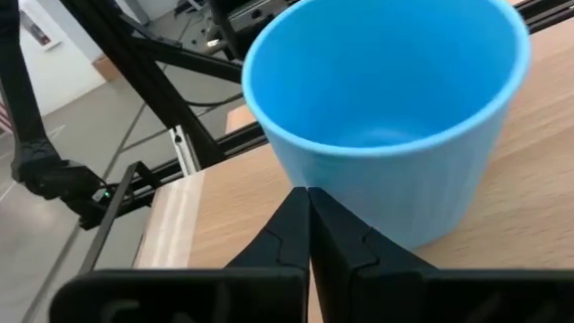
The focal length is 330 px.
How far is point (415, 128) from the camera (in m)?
0.151
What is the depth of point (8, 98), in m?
0.479
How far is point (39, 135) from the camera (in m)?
0.507
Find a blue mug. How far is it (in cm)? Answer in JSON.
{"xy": [387, 65], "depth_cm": 13.9}
